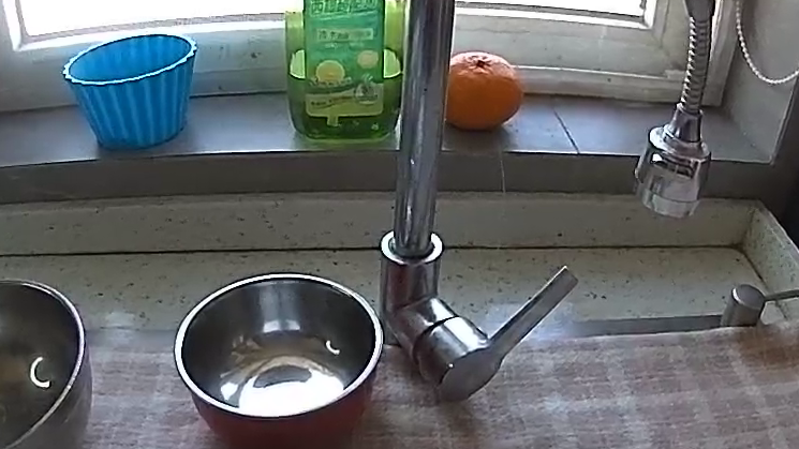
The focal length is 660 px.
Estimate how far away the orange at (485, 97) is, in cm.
53.6
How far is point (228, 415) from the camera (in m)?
0.313
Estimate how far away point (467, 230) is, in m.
0.541
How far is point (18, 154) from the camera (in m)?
0.522
